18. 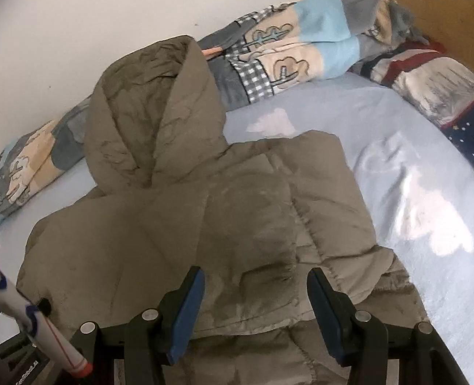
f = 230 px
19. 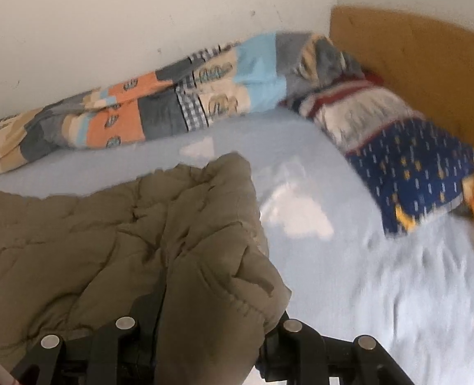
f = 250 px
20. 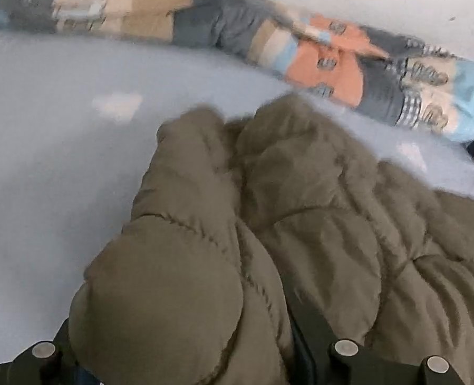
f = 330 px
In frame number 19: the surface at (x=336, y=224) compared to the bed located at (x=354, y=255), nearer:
The bed located at (x=354, y=255).
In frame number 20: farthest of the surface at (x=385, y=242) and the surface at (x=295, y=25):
The surface at (x=295, y=25).
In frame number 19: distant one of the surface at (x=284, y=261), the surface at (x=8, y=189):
The surface at (x=8, y=189).
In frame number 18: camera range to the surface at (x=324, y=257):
17 cm.
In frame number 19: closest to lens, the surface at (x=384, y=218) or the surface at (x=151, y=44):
The surface at (x=384, y=218).
